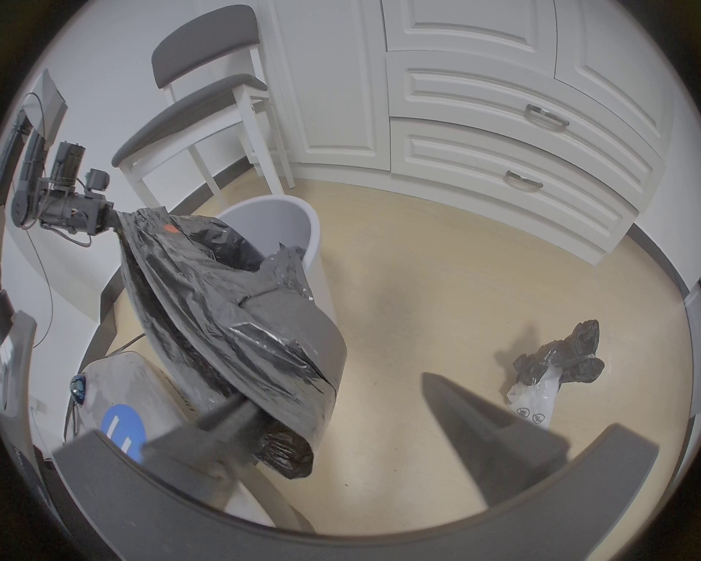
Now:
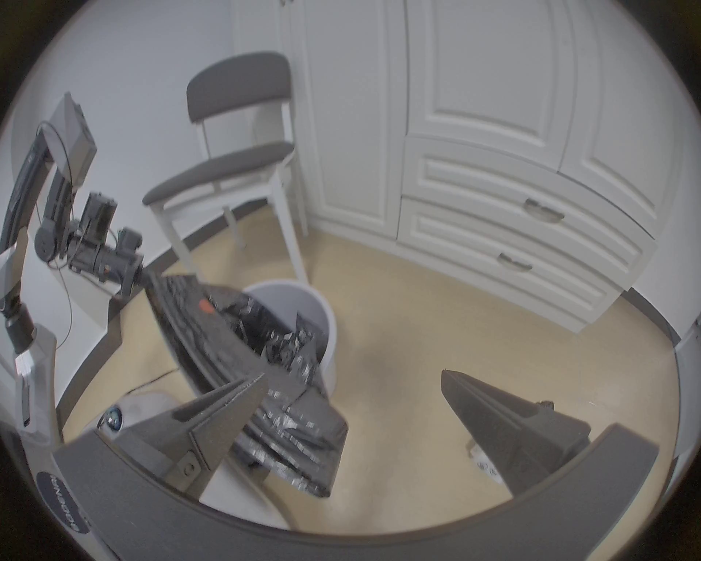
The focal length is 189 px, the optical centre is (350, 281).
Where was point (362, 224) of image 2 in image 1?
[350, 161]
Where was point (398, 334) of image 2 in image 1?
[403, 266]
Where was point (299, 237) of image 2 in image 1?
[285, 189]
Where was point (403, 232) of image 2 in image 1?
[397, 161]
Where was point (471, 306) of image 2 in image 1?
[482, 234]
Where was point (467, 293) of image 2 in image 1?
[475, 222]
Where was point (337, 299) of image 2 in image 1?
[331, 239]
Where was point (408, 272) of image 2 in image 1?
[407, 205]
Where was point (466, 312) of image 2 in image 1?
[477, 241]
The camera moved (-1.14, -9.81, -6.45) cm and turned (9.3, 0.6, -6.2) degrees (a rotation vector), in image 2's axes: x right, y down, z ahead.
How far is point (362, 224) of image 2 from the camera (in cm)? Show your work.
Match in image 1: (350, 161)
Lens distortion: too large to triangulate
Estimated depth ≈ 74.2 cm
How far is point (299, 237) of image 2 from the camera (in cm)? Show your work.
Match in image 1: (285, 189)
Lens distortion: too large to triangulate
Estimated depth ≈ 89.6 cm
